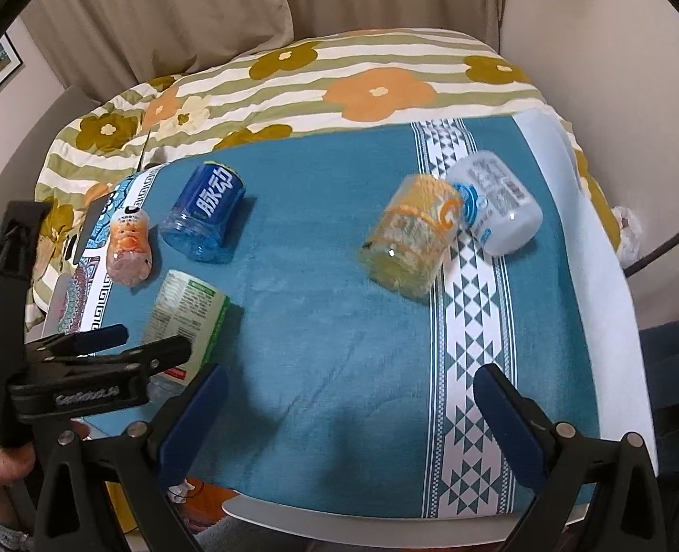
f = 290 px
What depth would a depth sensor at the camera report for the yellow cup located at [412, 240]? In millimetres, please.
191
How far does the camera sit from the small white table located at [348, 526]? In millimetres, please.
151
Less than 320 millimeters between the lens and the spot at pixel [485, 347]? Return a boolean.
True
Under 400 millimeters from the camera, the spot at pixel [487, 239]? Return a boolean.
True
At what distance from the camera does the white cup located at [498, 209] appear? In millimetres, please.
190
how far away is the blue cup located at [207, 214] from the small white table located at [348, 526]
In millimetres, please.
286
What's the z-distance of the blue cup located at [207, 214] from the camera? In millimetres, please.
251
